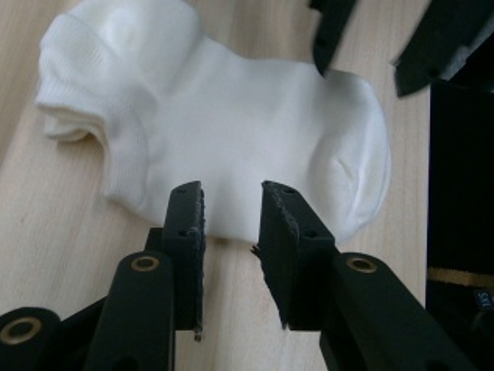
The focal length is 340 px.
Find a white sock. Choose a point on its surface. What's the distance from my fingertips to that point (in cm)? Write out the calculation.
Where the fingertips would meet: at (231, 209), depth ≈ 11.4 cm
White sock: at (212, 117), depth ≈ 15.4 cm
Ahead = object depth - fingertip depth = 15.4 - 11.4 = 4.0 cm
Right of the fingertips ≈ -0.5 cm
Down from the fingertips ≈ -3.9 cm
Total distance = sqrt(ahead^2 + right^2 + down^2) = sqrt(4.0^2 + (-0.5)^2 + (-3.9)^2) = 5.6 cm
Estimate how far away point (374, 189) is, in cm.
13.9
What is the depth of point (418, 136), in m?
0.16
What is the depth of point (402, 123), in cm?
16.4
